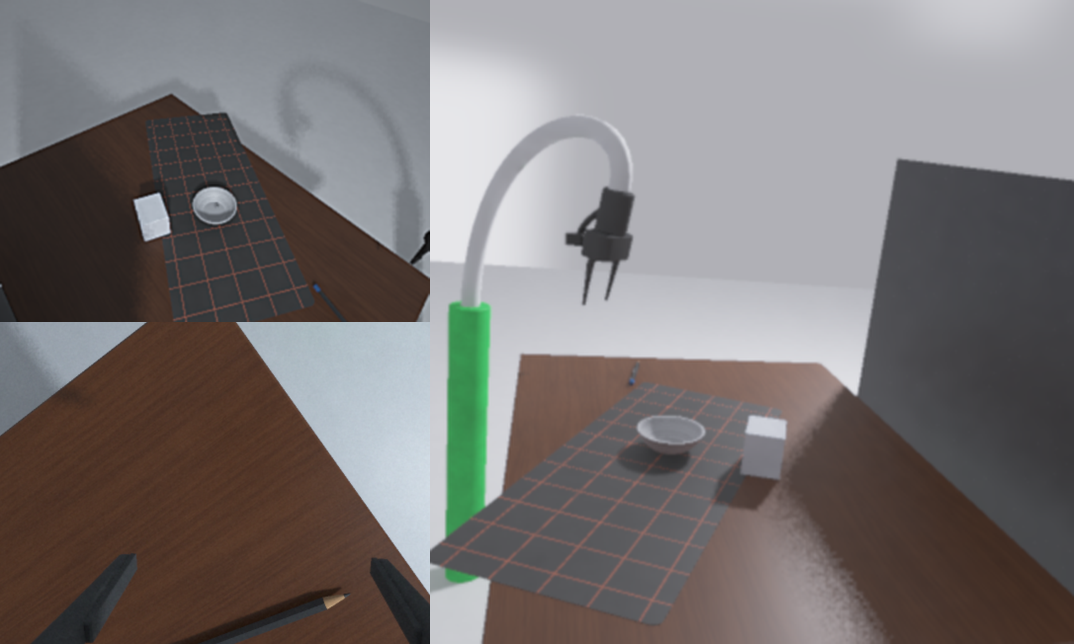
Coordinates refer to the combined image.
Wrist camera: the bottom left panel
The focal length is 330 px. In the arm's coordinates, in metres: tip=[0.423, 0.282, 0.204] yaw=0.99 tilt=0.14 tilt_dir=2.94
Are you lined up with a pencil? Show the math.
Pencil: at (256, 629)
Going straight down, the gripper lands at: (263, 482)
Offset right in the picture ≈ -0.003 m
Offset up in the picture ≈ -0.097 m
Picture right, in the arm's axes = (cos(yaw), sin(yaw)) = (cos(0.99), sin(0.99)) = (0.549, 0.836)
Picture up, in the arm's axes = (-sin(yaw), cos(yaw)) = (-0.836, 0.549)
Move = offset right × picture right + offset up × picture up = -0.003 × (0.549, 0.836) + (-0.097) × (-0.836, 0.549) = (0.079, -0.056) m
Target = tip + move = (0.423, 0.282) + (0.079, -0.056) = (0.502, 0.226) m
Distance to move = √(0.079² + (-0.056)²) = 0.097 m
Lined up (within 0.02 m)? 0.097 ≥ 0.02, so no
